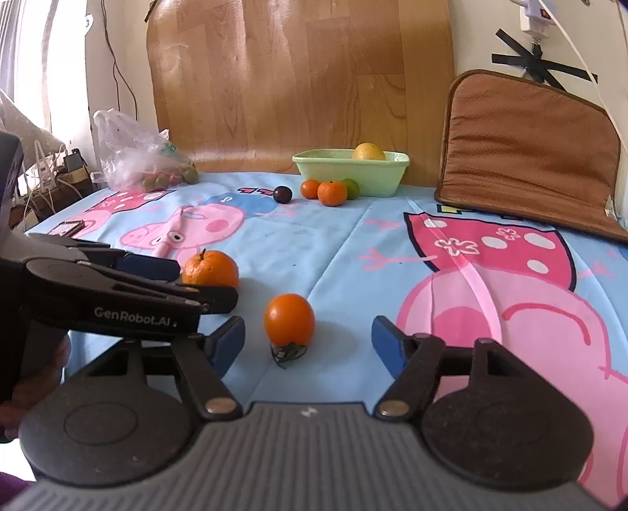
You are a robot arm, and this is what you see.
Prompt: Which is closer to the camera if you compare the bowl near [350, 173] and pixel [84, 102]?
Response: The bowl near [350, 173].

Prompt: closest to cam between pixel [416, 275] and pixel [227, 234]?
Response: Pixel [416, 275].

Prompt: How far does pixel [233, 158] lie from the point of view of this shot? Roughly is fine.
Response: About 26 inches.

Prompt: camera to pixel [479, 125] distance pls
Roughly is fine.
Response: About 16 inches.

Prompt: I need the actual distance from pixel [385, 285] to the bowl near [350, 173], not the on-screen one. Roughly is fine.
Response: About 9 inches.

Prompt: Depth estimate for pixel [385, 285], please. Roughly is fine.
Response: About 8 inches.

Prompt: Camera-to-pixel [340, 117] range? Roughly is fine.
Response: About 20 inches.

